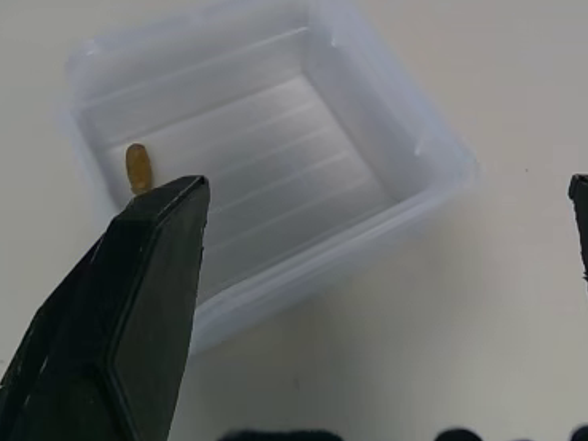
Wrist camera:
I need to know: is pixel 512,387 over 50 cm from the camera?
Nope.
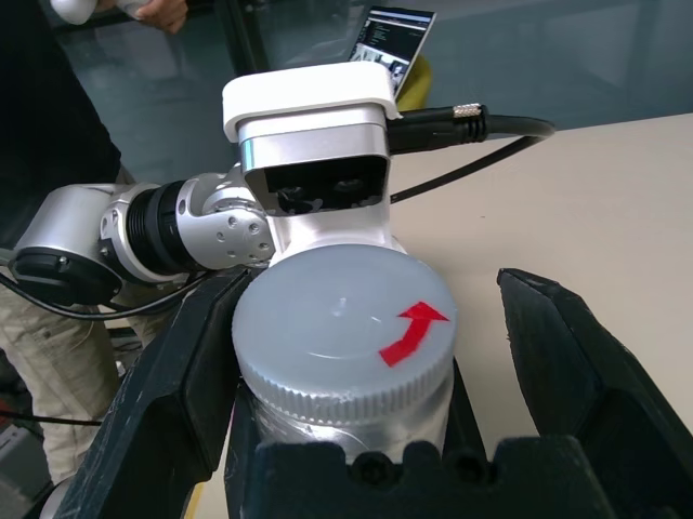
I need to know: is pixel 533,85 over 60 cm from the camera?
Yep.
